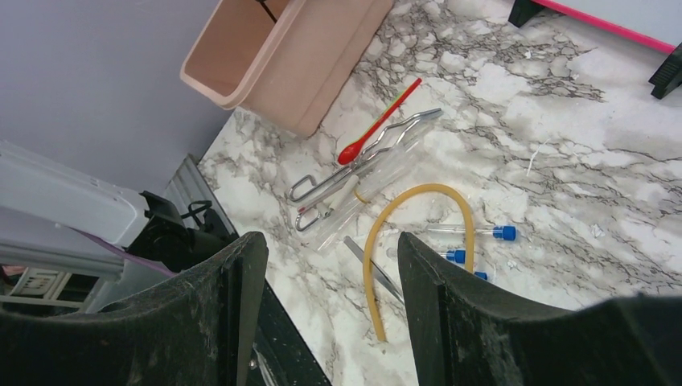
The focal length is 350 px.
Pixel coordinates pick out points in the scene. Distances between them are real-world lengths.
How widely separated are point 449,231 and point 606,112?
169mm

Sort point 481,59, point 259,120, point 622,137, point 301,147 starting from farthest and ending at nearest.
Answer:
point 259,120, point 301,147, point 481,59, point 622,137

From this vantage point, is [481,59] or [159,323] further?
[481,59]

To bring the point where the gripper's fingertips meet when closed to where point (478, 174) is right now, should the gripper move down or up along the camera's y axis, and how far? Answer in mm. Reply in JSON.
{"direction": "up", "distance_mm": 40}

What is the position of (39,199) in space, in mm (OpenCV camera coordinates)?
(-318, 4, 362)

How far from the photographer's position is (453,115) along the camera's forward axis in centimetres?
38.7

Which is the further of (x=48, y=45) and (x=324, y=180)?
(x=48, y=45)

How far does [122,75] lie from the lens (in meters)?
0.605

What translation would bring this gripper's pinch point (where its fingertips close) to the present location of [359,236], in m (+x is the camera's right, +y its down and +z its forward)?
(0.025, 0.030, 0.260)

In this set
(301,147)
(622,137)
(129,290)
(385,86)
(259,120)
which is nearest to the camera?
(622,137)

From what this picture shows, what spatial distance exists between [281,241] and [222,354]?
0.394 meters

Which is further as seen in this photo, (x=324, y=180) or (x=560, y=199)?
(x=324, y=180)

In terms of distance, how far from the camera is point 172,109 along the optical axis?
680 millimetres

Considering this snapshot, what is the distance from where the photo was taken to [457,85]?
396 millimetres

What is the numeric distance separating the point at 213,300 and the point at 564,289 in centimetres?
28.2

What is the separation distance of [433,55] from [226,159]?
0.410 m

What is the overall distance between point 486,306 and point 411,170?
1.095ft

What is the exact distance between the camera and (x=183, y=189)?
709 millimetres

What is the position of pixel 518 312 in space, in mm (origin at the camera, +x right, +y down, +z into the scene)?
(32, 21, 63)

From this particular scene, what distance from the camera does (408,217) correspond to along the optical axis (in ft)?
1.239

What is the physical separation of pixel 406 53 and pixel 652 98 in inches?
10.60

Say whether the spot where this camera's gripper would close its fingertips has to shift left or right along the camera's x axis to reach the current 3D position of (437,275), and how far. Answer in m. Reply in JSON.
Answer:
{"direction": "right", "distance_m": 0.031}

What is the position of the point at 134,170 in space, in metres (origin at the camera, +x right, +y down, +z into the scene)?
(-0.421, -0.051, 0.700)

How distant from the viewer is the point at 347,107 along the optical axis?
1.620ft

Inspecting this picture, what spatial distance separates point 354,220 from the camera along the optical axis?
1.381ft

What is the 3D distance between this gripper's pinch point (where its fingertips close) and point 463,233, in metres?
0.224

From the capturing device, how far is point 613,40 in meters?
0.312
